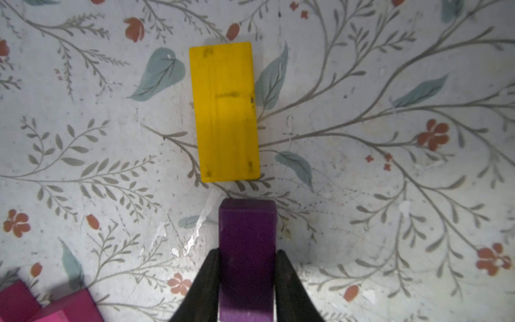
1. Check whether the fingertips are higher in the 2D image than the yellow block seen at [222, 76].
No.
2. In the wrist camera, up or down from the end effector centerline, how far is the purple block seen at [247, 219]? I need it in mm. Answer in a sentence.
That's 24 millimeters up, gripper frame.
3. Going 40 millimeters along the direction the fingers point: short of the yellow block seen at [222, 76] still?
no
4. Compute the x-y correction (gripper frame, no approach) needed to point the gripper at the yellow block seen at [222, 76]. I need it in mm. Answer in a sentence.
It's 13 millimeters to the left and 82 millimeters up.
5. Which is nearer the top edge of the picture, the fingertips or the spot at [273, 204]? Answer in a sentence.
The spot at [273, 204] is nearer the top of the picture than the fingertips.
